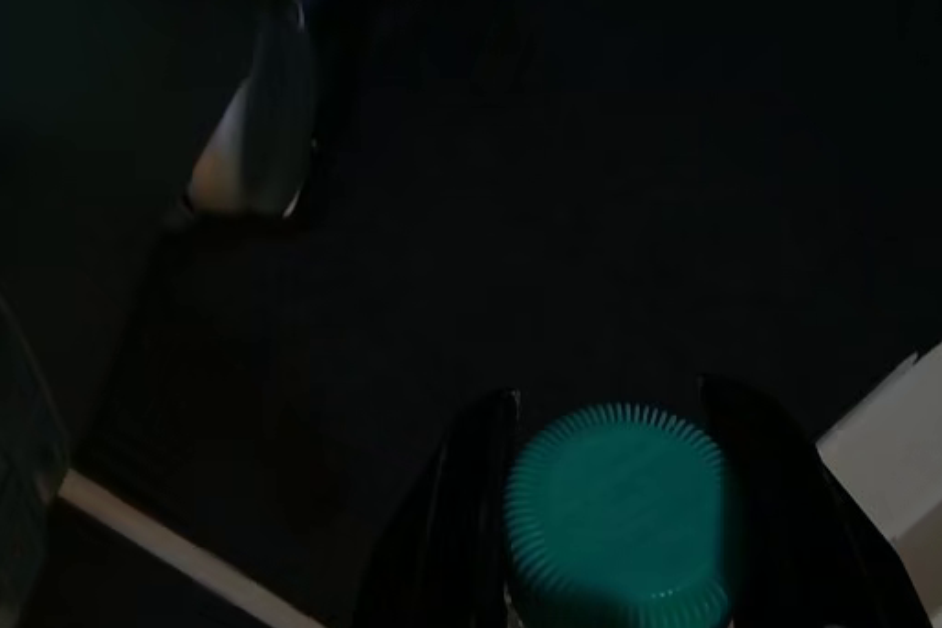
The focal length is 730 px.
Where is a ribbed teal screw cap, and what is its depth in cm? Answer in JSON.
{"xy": [624, 495], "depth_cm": 8.2}
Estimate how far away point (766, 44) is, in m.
0.535
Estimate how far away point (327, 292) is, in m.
0.560
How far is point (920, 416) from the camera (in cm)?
60.4
